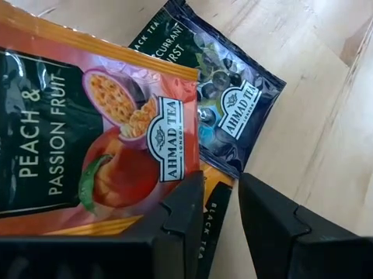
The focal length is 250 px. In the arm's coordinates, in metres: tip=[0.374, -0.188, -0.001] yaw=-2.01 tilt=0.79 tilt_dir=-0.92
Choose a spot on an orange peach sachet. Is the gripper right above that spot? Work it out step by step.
Orange peach sachet: pixel (84, 140)
Spot straight below the gripper: (224, 185)
Error right in the picture ≈ -0.058 m
Error up in the picture ≈ 0.007 m
Picture right, in the arm's axes = (cos(yaw), sin(yaw)) = (cos(-2.01), sin(-2.01)) = (-0.425, -0.905)
Picture up, in the arm's axes = (-sin(yaw), cos(yaw)) = (0.905, -0.425)
Move = error right × picture right + error up × picture up = -0.058 × (-0.425, -0.905) + 0.007 × (0.905, -0.425) = (0.031, 0.050) m
Goal = tip + move = (0.374, -0.188) + (0.031, 0.050) = (0.405, -0.138) m
Distance to move = √(0.031² + 0.050²) = 0.059 m
Lined up (within 0.02 m)? 0.059 ≥ 0.02, so no
